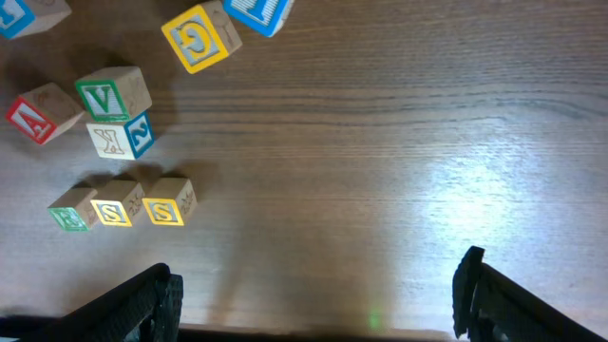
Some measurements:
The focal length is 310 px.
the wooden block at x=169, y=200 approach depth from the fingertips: 15.3 cm
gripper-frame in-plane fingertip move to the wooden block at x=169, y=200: left: 11.2 cm, down: 6.0 cm
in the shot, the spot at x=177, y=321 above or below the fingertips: below
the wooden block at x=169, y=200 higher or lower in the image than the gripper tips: higher
